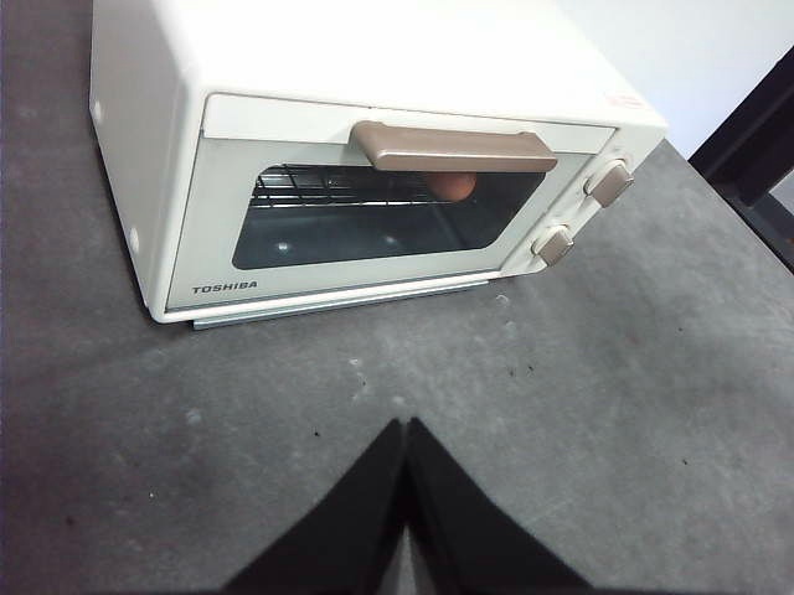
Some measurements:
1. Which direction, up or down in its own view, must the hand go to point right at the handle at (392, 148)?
up
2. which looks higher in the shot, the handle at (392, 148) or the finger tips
the handle at (392, 148)
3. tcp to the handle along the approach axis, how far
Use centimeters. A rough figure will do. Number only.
18
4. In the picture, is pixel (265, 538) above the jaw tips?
no
